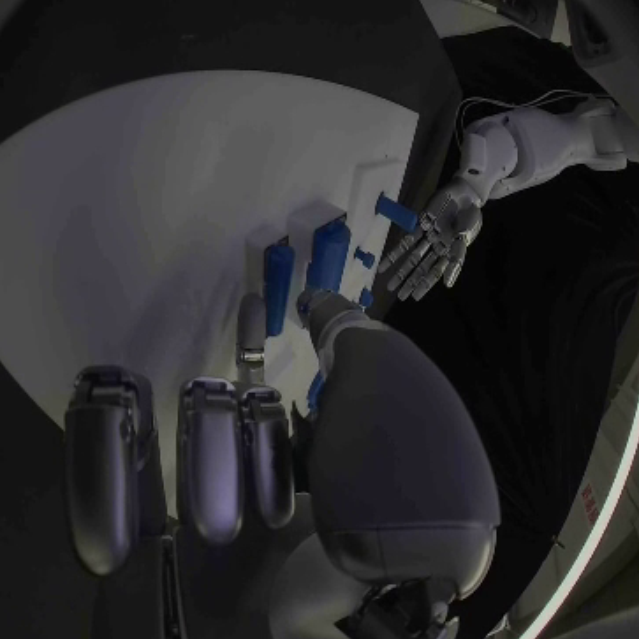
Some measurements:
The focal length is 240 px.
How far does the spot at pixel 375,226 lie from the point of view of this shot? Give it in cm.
29 centimetres

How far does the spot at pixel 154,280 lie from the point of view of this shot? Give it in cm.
9 centimetres

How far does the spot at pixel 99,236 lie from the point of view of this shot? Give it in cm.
6 centimetres

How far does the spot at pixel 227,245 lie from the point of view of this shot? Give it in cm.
11 centimetres

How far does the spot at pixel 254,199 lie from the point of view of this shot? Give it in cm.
12 centimetres

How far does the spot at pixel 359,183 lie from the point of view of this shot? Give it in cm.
20 centimetres

